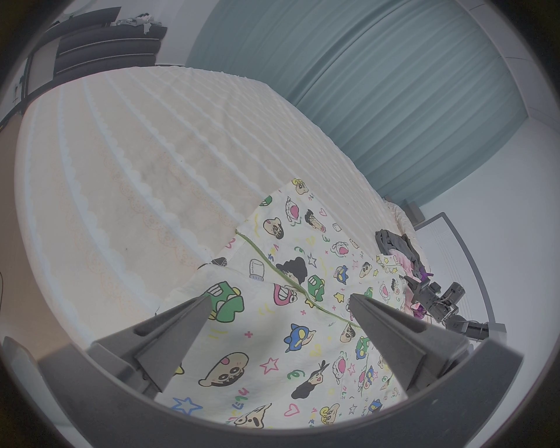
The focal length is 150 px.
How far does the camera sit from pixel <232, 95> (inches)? 18 in
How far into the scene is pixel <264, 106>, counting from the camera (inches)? 23 in
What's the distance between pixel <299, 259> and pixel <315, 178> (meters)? 0.31 m
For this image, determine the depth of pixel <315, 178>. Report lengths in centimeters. 46 cm
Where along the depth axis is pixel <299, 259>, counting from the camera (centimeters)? 24 cm
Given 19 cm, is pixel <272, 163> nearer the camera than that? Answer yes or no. No
